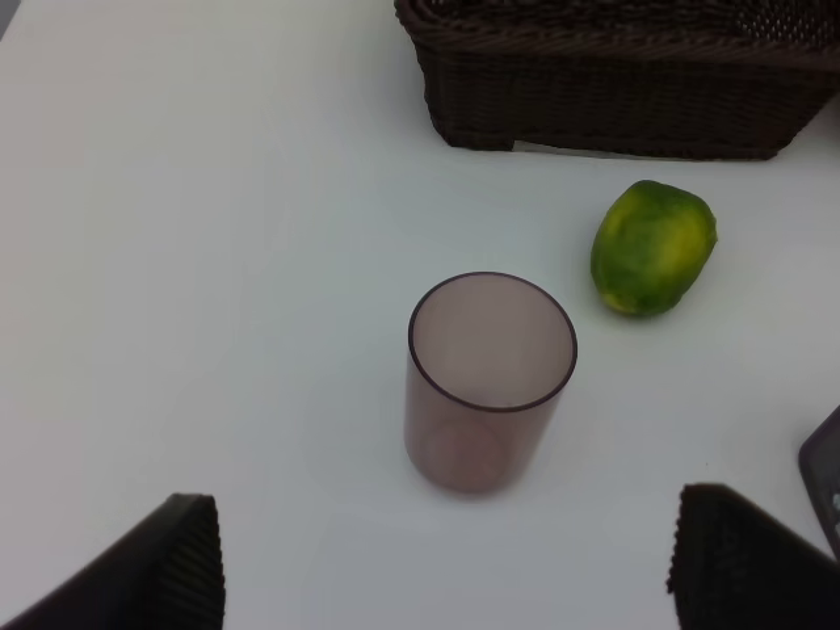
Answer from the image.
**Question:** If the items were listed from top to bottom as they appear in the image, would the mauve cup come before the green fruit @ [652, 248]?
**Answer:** no

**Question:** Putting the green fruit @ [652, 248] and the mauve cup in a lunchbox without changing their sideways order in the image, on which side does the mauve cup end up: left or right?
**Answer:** left

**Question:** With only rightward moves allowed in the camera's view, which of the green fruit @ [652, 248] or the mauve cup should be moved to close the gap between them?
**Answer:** the mauve cup

